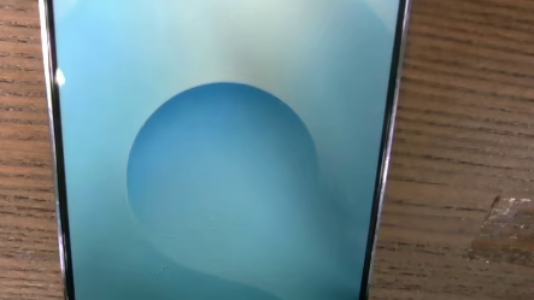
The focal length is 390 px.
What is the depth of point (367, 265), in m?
0.09
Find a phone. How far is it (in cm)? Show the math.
Location: (223, 66)
Edge pixels: (57, 185), (383, 185)
Span in the image = 383 - 57 = 326 px
True span ≈ 6.7 cm
Distance from the camera = focal length × true span / span in the image = 390 × 6.7 / 326 = 8.0 cm
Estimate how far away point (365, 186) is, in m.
0.08
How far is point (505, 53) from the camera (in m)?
0.09
